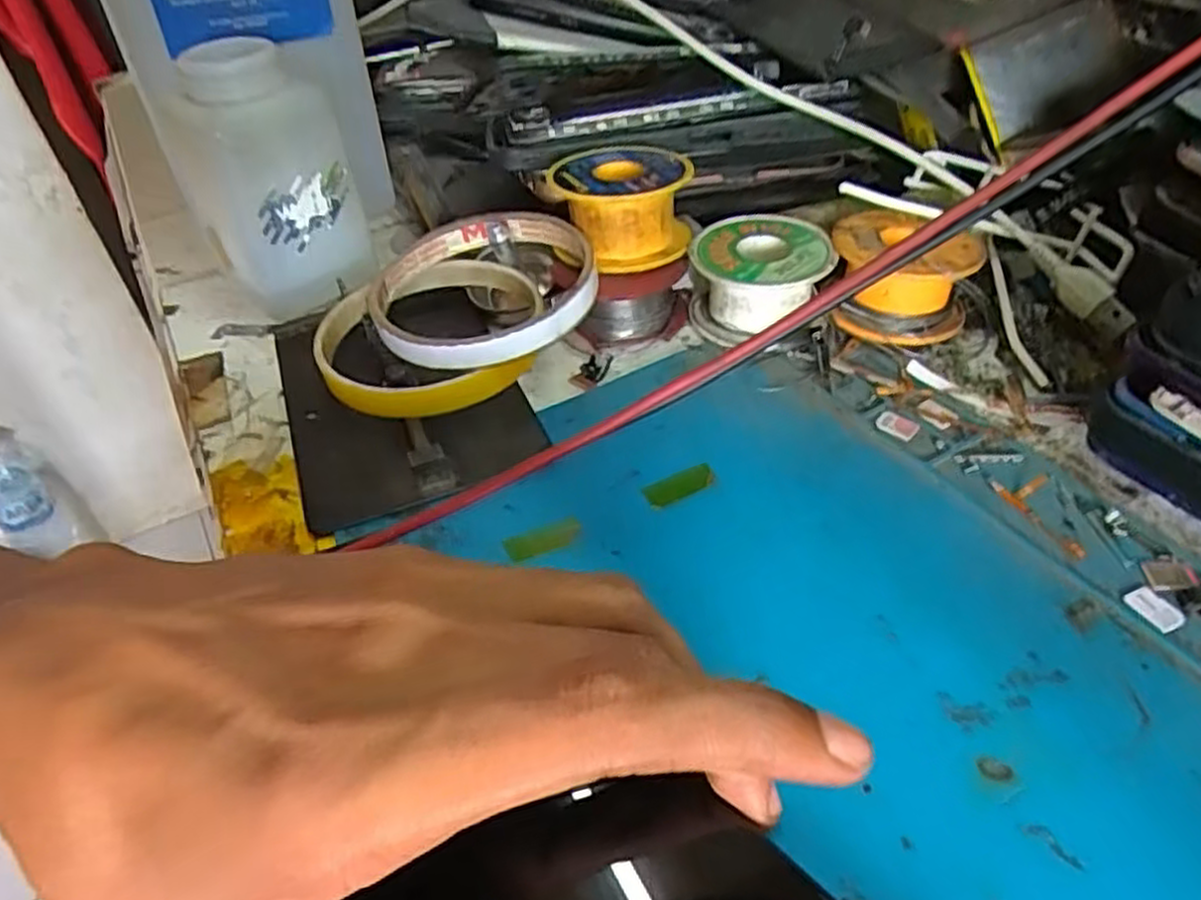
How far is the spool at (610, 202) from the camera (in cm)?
29.8
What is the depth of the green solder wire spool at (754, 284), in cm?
29.8
